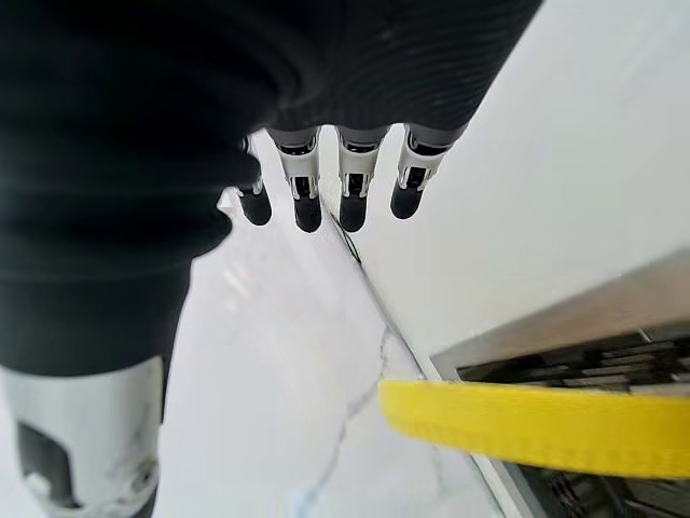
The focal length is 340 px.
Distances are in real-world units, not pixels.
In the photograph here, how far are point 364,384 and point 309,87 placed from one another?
51.8cm

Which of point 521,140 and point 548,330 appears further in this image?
point 548,330

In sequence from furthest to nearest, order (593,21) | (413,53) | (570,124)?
(570,124), (593,21), (413,53)

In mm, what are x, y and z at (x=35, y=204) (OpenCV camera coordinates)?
(-37, -9, 43)

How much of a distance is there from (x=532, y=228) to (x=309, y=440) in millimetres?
449

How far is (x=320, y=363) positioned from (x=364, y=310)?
0.11m

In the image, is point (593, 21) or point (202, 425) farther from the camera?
point (202, 425)

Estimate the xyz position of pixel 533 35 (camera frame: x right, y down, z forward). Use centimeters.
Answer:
(8.3, -9.8, 13.8)

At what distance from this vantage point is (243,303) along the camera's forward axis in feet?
1.91

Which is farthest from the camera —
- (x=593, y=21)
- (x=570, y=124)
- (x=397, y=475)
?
(x=397, y=475)

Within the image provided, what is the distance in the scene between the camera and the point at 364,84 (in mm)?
73

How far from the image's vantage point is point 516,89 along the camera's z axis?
15.9 centimetres

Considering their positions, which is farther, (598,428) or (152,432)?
(598,428)

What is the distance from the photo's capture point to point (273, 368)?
54.8 cm

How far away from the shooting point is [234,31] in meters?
0.05

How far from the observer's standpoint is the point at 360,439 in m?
0.52

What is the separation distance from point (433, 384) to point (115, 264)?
19.9 cm

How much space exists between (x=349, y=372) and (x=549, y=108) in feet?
1.51

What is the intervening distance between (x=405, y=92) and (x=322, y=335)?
50.5cm

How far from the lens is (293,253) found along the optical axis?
0.61m

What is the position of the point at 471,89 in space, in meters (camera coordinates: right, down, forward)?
(0.032, -0.041, 0.076)

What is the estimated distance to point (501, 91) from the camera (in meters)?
0.17

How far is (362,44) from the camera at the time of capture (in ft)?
0.20
